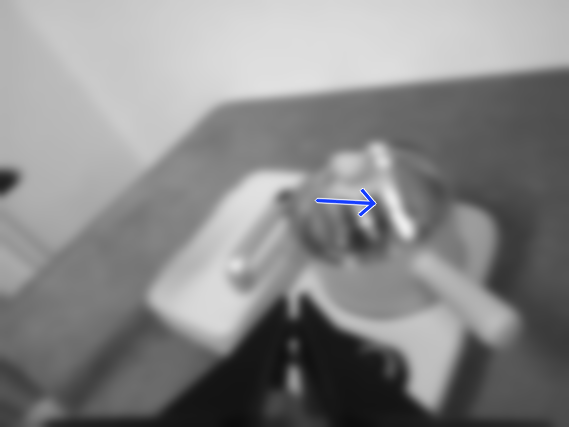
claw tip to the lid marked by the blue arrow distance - 262 millimeters
